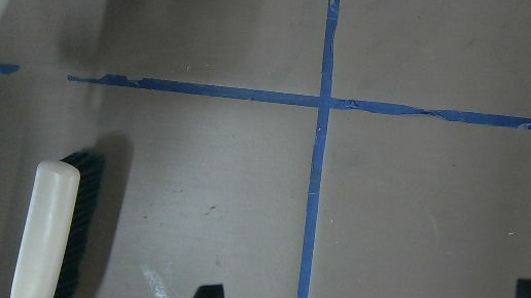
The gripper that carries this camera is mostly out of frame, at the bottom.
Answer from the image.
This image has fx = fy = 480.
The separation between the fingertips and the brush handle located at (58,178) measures 348mm.
